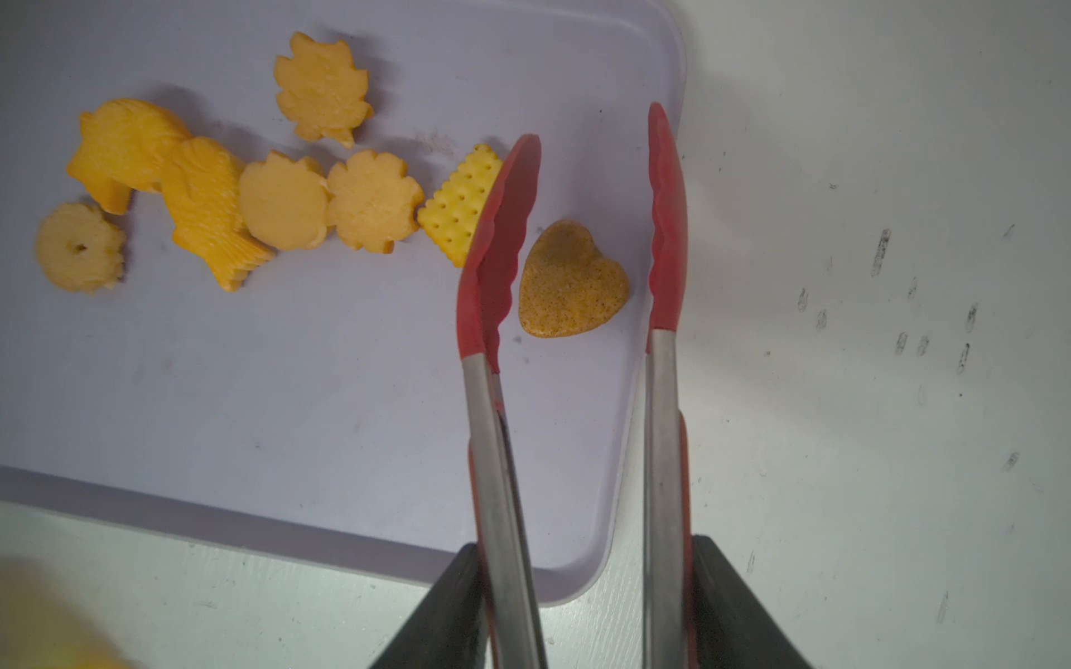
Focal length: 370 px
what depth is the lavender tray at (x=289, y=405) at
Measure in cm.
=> about 18.9cm
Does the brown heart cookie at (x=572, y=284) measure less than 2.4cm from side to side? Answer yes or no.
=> no
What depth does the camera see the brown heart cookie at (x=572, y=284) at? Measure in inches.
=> about 6.7in
